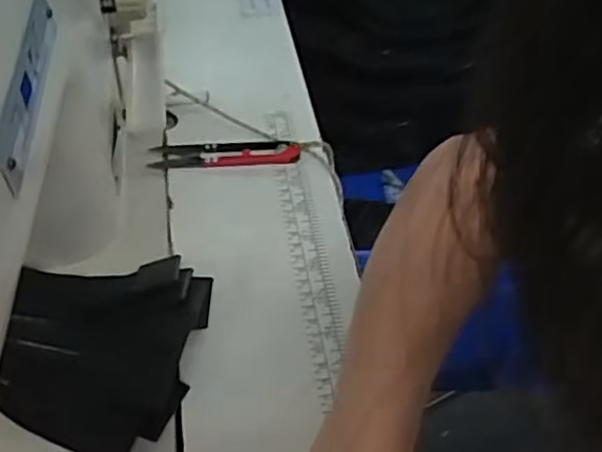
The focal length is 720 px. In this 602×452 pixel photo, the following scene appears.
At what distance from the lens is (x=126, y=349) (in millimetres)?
379

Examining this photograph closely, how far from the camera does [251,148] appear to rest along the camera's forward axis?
0.51 m

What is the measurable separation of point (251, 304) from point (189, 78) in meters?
0.32

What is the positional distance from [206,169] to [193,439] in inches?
7.99

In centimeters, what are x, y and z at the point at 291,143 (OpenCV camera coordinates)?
(-0.7, -5.9, 51.1)

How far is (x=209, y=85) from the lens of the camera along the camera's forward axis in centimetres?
68.3

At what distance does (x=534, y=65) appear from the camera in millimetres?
850

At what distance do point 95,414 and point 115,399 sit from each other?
1.2cm

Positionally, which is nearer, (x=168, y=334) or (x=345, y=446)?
(x=345, y=446)

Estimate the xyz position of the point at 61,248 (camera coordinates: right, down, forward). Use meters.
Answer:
(-0.143, 0.013, 0.422)

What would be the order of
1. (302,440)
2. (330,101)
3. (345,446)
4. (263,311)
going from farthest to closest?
(330,101)
(263,311)
(302,440)
(345,446)

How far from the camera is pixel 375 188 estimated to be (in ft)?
2.91

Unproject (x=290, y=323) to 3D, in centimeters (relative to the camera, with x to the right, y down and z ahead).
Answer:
(-0.6, 5.6, 41.3)

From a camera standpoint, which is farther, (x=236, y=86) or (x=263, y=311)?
(x=236, y=86)

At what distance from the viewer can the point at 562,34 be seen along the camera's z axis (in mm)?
825

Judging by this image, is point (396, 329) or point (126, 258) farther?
point (126, 258)

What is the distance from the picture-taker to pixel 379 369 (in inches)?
13.65

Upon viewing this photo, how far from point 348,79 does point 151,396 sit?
484 millimetres

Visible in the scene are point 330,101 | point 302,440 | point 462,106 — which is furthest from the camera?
point 462,106

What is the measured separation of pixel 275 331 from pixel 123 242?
117 mm

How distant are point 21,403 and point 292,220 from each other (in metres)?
0.20

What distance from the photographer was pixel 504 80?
0.86 meters

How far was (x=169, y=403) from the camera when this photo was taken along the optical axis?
0.37 metres
